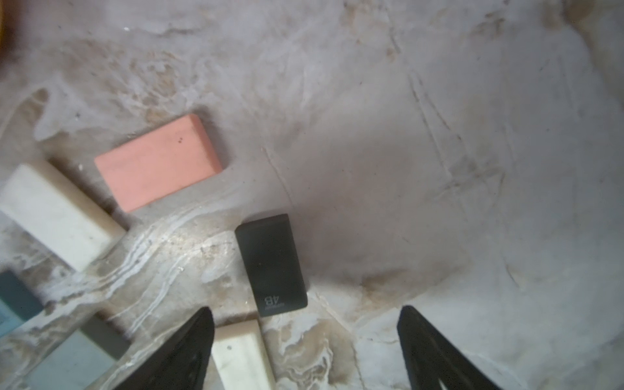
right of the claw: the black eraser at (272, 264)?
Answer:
nope
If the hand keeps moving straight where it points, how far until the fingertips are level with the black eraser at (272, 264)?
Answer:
15 millimeters
